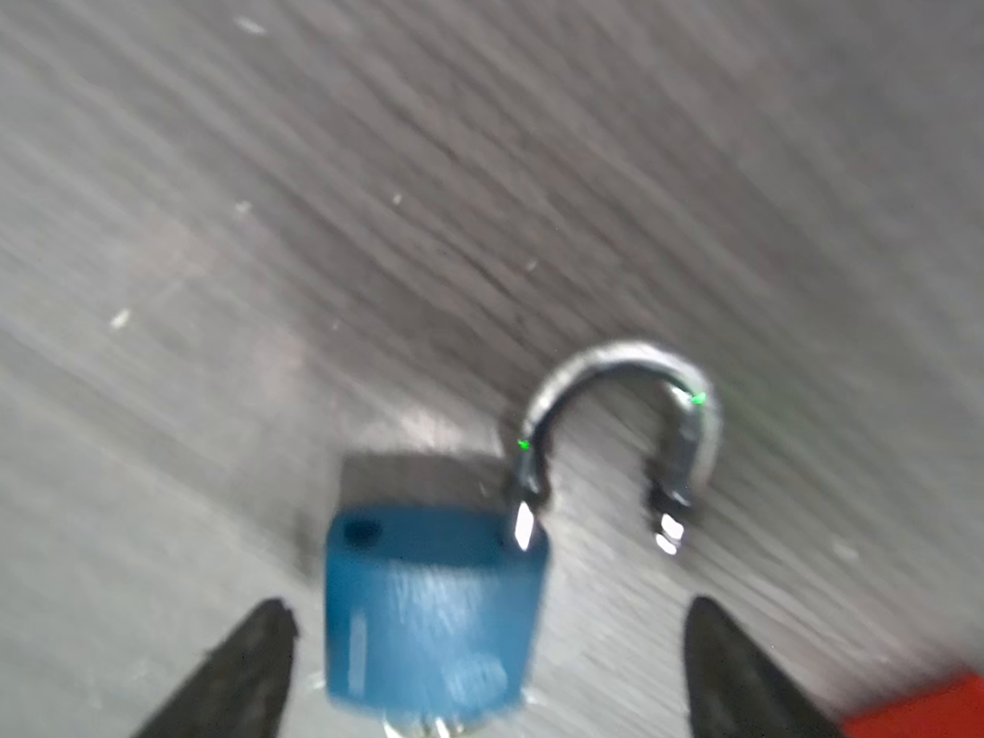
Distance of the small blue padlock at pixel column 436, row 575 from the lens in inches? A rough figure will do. 3 inches
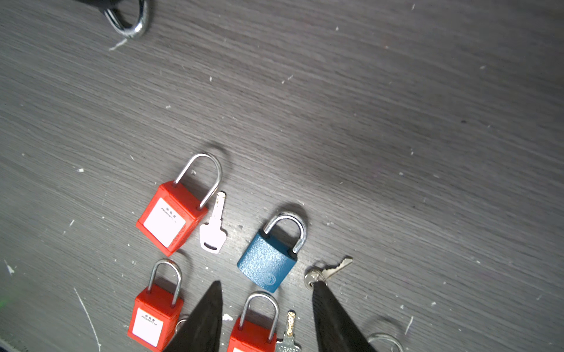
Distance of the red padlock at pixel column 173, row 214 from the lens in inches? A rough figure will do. 6 inches
